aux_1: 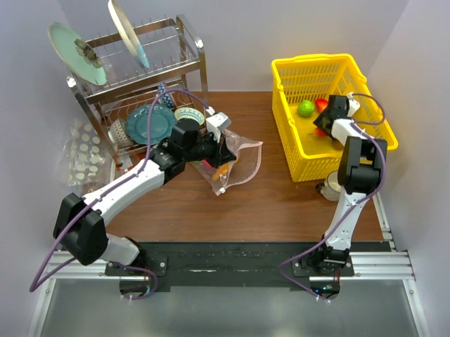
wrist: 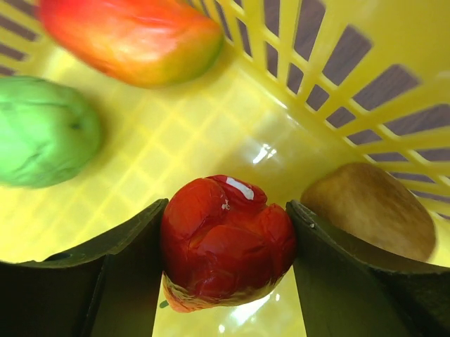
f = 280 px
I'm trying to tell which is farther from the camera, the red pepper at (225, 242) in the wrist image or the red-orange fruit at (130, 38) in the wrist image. red-orange fruit
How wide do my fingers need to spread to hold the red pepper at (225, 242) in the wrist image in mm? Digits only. 54
